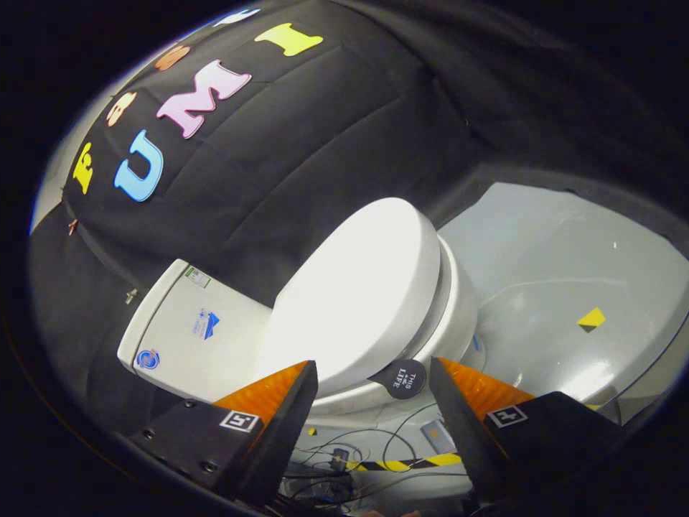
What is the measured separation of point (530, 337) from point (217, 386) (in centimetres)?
71.1

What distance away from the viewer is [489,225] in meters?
0.738

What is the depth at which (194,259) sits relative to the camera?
35.81 inches

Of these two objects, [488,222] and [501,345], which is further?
[488,222]

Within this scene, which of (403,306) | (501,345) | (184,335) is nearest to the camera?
(403,306)

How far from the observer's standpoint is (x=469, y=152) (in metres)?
0.787

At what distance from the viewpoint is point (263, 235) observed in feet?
2.916

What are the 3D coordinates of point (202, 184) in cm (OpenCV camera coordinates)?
(-54.6, -32.3, 73.3)

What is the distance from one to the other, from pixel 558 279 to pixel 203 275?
93.6cm

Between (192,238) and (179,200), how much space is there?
0.635 feet

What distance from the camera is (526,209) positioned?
2.094ft

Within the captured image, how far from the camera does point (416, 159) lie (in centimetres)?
78.8

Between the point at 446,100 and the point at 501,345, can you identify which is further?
the point at 446,100

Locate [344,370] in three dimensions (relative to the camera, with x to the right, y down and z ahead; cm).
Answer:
(-0.3, 12.3, 20.3)

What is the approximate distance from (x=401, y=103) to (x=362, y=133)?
8.05 inches

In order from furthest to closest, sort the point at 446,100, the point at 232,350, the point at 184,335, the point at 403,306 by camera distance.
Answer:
the point at 446,100, the point at 232,350, the point at 184,335, the point at 403,306

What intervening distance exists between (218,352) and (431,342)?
0.396 m

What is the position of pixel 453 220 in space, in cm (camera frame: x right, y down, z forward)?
(45.1, -18.7, 90.2)

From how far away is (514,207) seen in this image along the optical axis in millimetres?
683

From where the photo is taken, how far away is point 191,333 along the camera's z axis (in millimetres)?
376

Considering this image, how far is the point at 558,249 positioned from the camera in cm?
47.6

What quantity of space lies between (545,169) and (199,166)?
1279 millimetres
